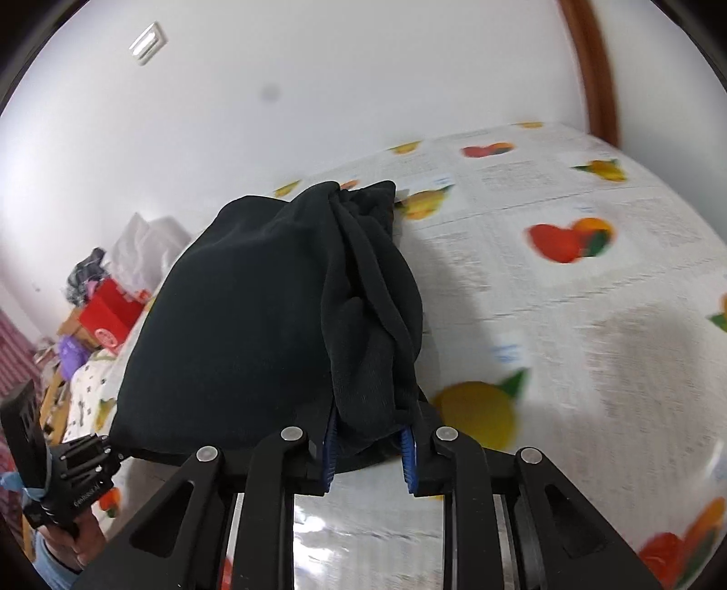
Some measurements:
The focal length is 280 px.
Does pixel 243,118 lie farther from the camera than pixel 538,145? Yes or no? Yes.
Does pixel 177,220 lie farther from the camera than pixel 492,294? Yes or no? Yes.
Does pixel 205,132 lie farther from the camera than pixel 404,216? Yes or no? Yes.
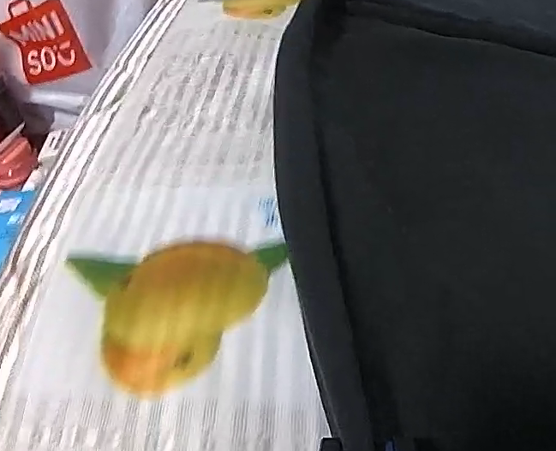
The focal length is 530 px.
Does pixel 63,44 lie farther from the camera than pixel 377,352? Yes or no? Yes.
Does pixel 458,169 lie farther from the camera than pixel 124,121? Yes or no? No.
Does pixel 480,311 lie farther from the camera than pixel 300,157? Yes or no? No.
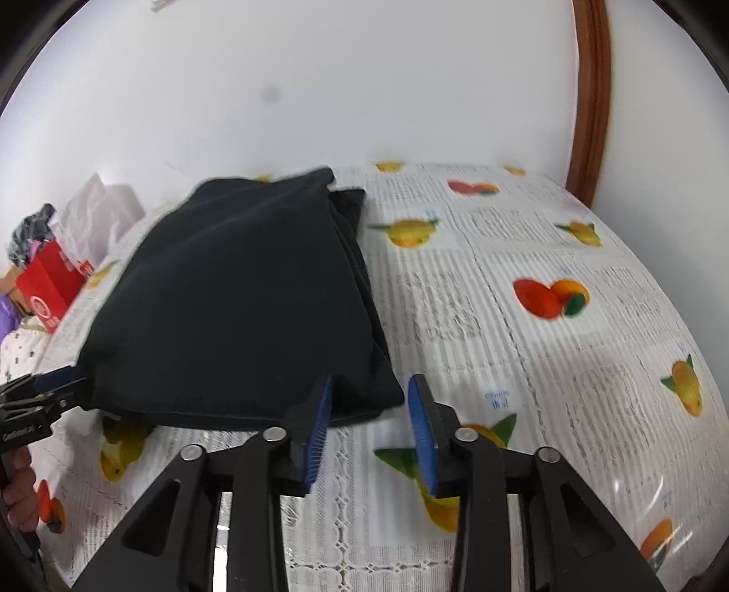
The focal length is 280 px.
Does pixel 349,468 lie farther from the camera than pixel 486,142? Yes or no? No.
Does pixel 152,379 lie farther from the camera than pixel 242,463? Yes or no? Yes.
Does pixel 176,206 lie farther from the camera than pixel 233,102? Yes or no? Yes.
